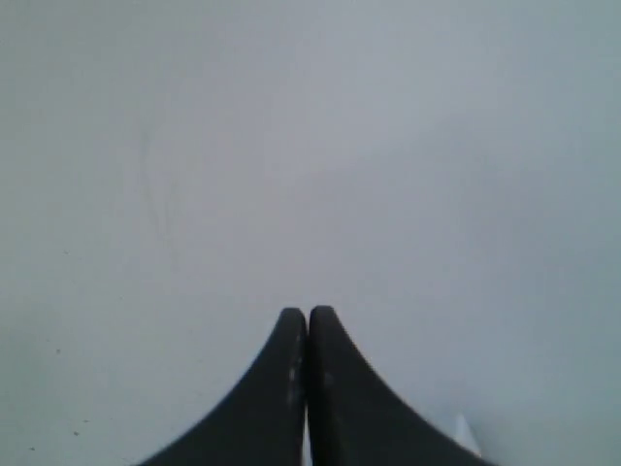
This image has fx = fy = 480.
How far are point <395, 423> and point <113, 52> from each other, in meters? 0.68
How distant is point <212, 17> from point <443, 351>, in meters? 0.49
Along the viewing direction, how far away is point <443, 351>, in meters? 0.53
